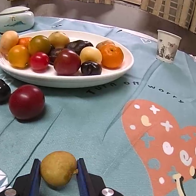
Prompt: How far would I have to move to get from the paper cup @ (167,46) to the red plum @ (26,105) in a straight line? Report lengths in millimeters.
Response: 386 millimeters

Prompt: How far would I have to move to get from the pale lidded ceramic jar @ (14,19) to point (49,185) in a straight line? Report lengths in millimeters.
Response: 492 millimeters

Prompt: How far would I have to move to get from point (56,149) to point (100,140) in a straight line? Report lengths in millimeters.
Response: 46 millimeters

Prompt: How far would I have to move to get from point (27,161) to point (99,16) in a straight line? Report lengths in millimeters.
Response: 1119 millimeters

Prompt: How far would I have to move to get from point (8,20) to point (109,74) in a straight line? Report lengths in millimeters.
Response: 413 millimeters

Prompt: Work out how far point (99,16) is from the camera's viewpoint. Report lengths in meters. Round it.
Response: 1.03 meters

